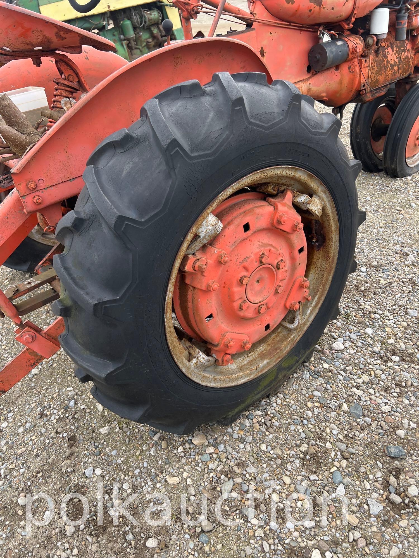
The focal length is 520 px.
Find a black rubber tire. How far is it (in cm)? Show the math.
Pixel: (154, 232)
Edges: (101, 402), (263, 76)
Apparent span = sqrt((263 - 101)^2 + (402 - 76)^2) = 364 px
True span ≈ 89.9 cm
Depth = focal length * true span / apparent span = 520 * 89.9 / 364 = 128.4 cm
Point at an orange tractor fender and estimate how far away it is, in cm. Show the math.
Pixel: (120, 113)
Edges: (0, 207), (234, 39)
Apparent span = sqrt((234 - 0)^2 + (207 - 39)^2) = 288 px
True span ≈ 75.8 cm
Depth = focal length * true span / apparent span = 520 * 75.8 / 288 = 136.9 cm
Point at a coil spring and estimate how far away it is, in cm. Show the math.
Pixel: (61, 94)
Edges: (47, 129), (68, 81)
Apparent span = sqrt((68 - 47)^2 + (129 - 81)^2) = 52 px
True span ≈ 17.0 cm
Depth = focal length * true span / apparent span = 520 * 17.0 / 52 = 170.0 cm
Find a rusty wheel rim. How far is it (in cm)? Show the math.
Pixel: (295, 315)
Edges: (206, 385), (317, 178)
Apparent span = sqrt((317 - 206)^2 + (385 - 178)^2) = 235 px
True span ≈ 73.4 cm
Depth = focal length * true span / apparent span = 520 * 73.4 / 235 = 162.4 cm
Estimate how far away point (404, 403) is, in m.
1.754
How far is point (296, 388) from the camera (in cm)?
184.9
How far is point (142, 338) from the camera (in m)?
1.312
